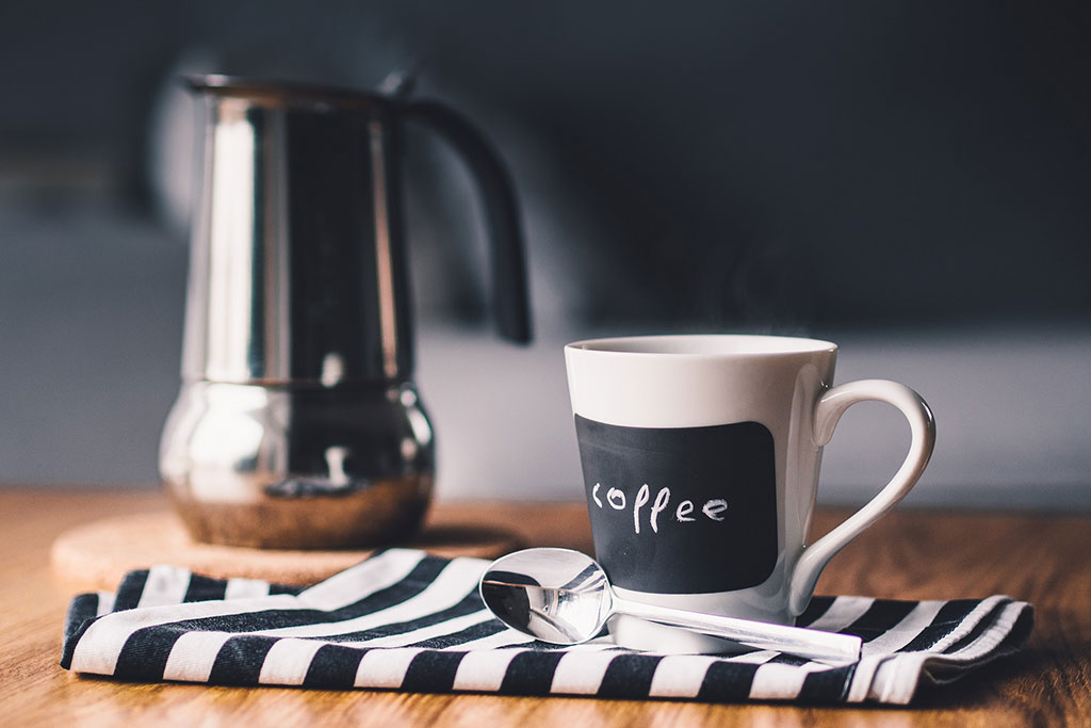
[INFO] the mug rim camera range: 57.3 centimeters
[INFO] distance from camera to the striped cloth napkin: 49.5 centimeters
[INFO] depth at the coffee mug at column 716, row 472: 50.9 centimeters
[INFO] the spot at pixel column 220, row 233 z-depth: 67.1 centimeters
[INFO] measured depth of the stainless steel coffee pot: 66.6 centimeters
